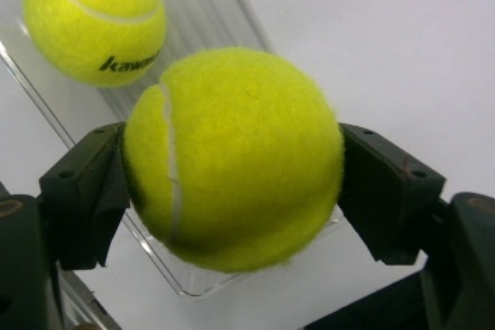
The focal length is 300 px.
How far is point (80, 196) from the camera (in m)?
0.072
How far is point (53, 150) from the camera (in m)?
0.210
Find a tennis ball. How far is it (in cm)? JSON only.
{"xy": [234, 147], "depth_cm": 7.5}
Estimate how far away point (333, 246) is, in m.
0.236
